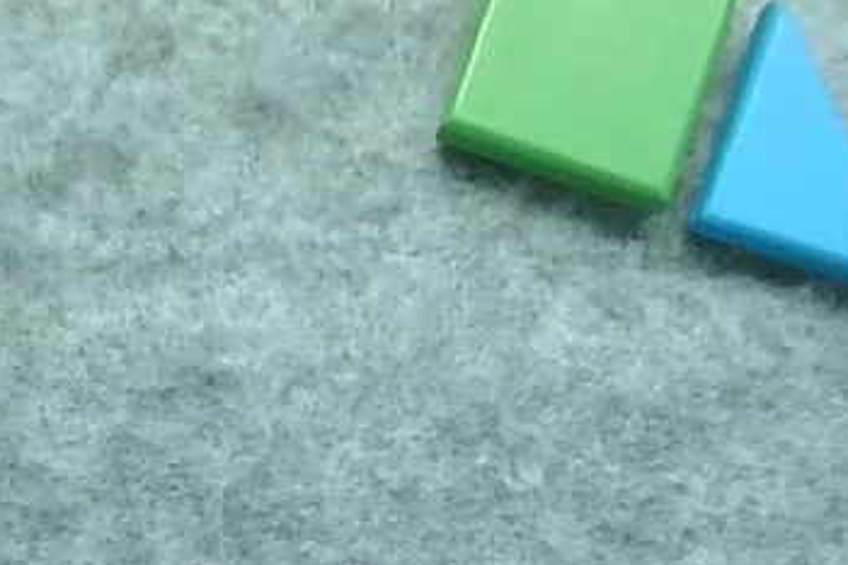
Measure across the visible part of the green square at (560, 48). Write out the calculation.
Real span ≈ 3.5 cm
Opposite edges: (479, 22), (704, 96)
Span in the image = √((704 - 479)² + (96 - 22)²) = 237 px
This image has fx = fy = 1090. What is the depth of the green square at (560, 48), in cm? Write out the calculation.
Depth = focal length · real span / span in the image = 1090 · 3.5 / 237 = 16.1 cm
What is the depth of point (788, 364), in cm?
16.4
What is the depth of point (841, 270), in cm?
16.3
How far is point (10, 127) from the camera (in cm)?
17.0
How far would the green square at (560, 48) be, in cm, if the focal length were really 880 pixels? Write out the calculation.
Depth = focal length · real span / span in the image = 880 · 3.5 / 237 = 13.0 cm
